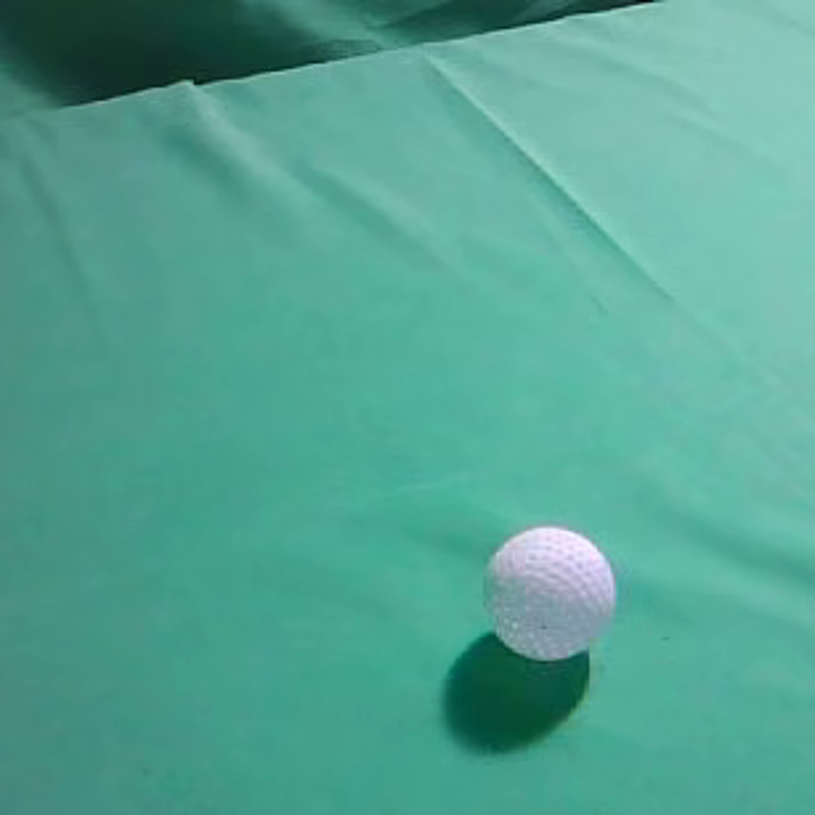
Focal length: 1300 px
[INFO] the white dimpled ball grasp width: 4 centimeters
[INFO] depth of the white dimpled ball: 37 centimeters
